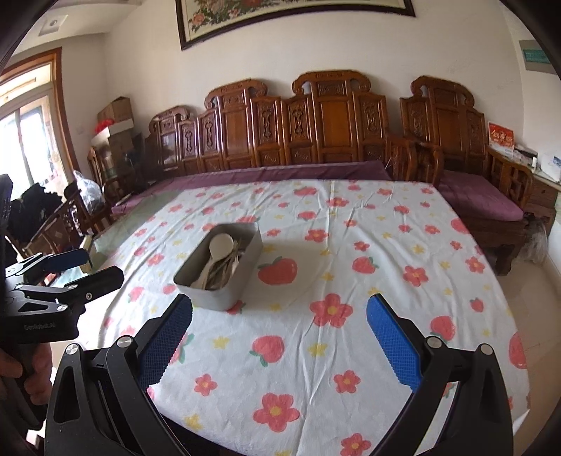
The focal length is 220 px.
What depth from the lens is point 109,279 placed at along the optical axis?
4.78 inches

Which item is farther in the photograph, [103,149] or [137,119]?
[137,119]

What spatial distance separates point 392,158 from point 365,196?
23.55 inches

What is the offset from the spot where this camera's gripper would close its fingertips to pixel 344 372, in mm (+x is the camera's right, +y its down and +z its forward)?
(86, 144, 108)

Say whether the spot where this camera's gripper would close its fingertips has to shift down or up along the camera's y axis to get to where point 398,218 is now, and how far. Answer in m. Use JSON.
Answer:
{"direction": "up", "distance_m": 0.085}

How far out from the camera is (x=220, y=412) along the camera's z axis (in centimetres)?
20.6

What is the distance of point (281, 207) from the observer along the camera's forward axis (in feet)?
2.12

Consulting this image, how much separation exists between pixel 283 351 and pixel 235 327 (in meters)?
0.09

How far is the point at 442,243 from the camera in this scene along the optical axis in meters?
0.40

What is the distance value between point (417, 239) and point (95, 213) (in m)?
2.15

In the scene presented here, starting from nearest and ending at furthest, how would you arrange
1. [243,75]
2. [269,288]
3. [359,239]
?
[269,288], [359,239], [243,75]

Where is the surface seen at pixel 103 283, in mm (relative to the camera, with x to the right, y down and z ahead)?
(-127, 34, 115)

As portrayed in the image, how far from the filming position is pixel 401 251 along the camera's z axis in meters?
0.41

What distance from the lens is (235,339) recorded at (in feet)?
1.00

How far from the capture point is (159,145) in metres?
1.66

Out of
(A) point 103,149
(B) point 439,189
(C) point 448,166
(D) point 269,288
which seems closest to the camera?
(D) point 269,288

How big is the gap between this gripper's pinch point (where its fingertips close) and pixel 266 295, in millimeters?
255

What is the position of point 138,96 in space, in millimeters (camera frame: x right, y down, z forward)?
(-1402, -1397, 1466)

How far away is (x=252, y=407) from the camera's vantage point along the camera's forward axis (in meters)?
0.21

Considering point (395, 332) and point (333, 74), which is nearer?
point (395, 332)

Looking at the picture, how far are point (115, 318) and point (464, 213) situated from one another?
4.040 ft

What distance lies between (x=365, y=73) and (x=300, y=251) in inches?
52.51

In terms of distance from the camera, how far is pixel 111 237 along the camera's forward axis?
699mm

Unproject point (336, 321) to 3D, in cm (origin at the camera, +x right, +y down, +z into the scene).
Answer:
(8.7, 13.1, 30.8)

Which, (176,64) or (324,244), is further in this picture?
(176,64)

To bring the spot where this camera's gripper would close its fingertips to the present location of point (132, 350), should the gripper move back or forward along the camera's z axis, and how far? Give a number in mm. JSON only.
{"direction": "back", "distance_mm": 66}

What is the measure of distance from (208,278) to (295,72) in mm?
1426
